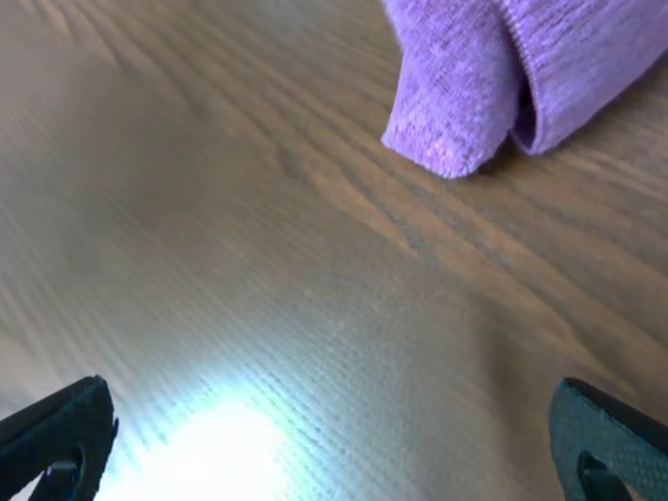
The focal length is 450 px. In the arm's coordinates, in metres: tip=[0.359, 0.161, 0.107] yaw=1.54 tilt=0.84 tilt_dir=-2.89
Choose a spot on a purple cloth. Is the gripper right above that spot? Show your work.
Purple cloth: at (465, 92)
Where the gripper would land: (401, 419)
Offset right in the picture ~ 0.040 m
Offset up in the picture ~ 0.124 m
Picture right, in the arm's axes = (cos(yaw), sin(yaw)) = (cos(1.54), sin(1.54)) = (0.031, 1.000)
Picture up, in the arm's axes = (-sin(yaw), cos(yaw)) = (-1.000, 0.031)
Move = offset right * picture right + offset up * picture up = 0.040 * (0.031, 1.000) + 0.124 * (-1.000, 0.031) = (-0.123, 0.044) m
Target = tip + move = (0.359, 0.161) + (-0.123, 0.044) = (0.236, 0.205) m
Distance to move = sqrt((-0.123)**2 + 0.044**2) = 0.131 m
Lined up (within 0.02 m)? 0.131 >= 0.02, so no
